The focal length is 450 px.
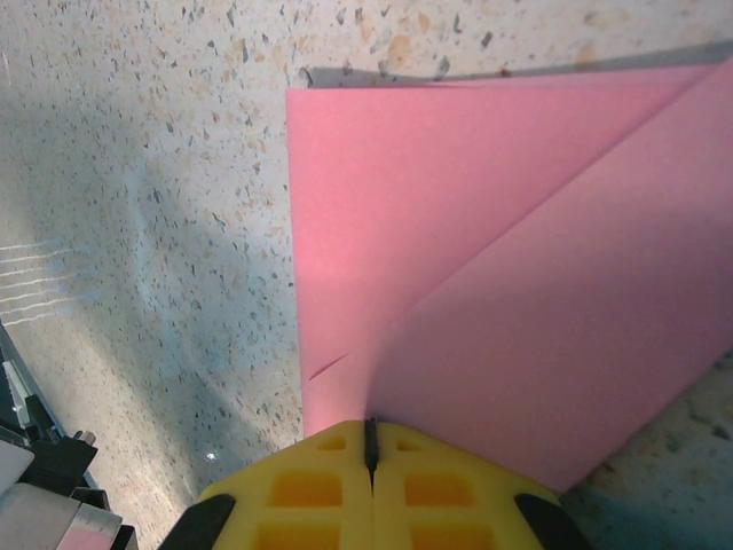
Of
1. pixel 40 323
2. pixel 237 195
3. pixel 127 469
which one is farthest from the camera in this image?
pixel 40 323

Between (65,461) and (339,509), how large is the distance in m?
0.08

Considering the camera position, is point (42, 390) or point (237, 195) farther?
point (42, 390)

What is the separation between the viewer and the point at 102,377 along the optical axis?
0.26 meters

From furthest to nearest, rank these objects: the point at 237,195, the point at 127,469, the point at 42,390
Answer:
the point at 42,390, the point at 127,469, the point at 237,195

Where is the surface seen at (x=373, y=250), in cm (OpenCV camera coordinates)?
(0.1, -0.5, 8.2)

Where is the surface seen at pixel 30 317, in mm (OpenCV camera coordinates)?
(-303, 34, 398)

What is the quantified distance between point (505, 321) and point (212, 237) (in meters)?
0.09

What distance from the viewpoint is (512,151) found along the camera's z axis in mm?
61

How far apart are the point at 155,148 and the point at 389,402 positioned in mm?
109

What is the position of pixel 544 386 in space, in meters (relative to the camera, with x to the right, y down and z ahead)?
(0.026, 0.016, 0.065)

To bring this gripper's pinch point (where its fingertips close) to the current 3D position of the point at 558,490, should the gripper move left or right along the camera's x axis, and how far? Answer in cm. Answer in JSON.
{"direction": "right", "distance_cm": 2.7}

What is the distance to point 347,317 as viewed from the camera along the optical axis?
91 mm

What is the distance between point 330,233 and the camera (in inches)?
3.49

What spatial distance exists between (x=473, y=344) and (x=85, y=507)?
0.09 metres

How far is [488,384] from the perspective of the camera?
72 mm

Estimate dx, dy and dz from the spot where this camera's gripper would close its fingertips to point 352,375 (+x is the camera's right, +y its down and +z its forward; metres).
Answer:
(-0.005, -0.015, 0.000)

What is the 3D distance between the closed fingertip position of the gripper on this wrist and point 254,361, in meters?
0.05

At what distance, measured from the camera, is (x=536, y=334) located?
0.07 m

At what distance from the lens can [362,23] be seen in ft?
0.24

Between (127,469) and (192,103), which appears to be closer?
(192,103)

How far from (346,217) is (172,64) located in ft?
0.25

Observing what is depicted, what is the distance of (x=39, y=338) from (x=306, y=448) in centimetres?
41.5

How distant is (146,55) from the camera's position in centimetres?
13.0

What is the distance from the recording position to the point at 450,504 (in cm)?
7.1

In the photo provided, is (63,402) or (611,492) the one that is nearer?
(611,492)

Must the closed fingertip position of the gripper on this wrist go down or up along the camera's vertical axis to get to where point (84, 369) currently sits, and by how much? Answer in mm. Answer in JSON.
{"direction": "down", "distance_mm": 23}
